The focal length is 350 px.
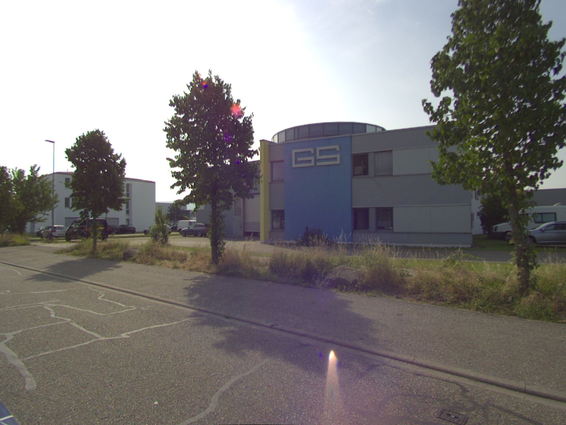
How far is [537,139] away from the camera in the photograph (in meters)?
6.60

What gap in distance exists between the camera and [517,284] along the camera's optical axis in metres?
6.78

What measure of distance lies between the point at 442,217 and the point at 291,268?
1434cm

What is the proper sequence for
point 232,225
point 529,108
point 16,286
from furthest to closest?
point 232,225, point 16,286, point 529,108

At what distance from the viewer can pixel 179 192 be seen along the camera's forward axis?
1093 centimetres

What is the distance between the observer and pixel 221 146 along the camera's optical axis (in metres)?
10.3

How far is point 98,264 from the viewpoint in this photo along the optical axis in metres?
13.2

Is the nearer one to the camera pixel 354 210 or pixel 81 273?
pixel 81 273

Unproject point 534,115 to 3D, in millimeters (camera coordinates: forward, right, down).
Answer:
(6150, 4137, -1558)

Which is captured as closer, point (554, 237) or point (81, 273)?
point (81, 273)

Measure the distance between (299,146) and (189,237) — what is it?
810 inches

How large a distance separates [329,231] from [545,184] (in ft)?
55.1

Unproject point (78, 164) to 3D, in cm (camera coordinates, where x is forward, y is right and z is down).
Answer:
(1452, -874, -201)

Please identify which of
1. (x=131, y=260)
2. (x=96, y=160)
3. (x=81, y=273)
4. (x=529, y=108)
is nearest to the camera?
(x=529, y=108)

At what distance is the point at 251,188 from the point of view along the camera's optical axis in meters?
11.1

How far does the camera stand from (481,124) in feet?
21.4

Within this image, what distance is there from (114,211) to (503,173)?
593 inches

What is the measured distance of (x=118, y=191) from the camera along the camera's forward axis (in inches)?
630

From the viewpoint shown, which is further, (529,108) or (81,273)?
(81,273)

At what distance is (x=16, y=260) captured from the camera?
1513 centimetres

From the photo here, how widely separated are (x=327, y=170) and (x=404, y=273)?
51.3ft

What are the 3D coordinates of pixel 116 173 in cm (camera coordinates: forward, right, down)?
(1617, -788, -178)

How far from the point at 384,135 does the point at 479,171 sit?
16.1 m
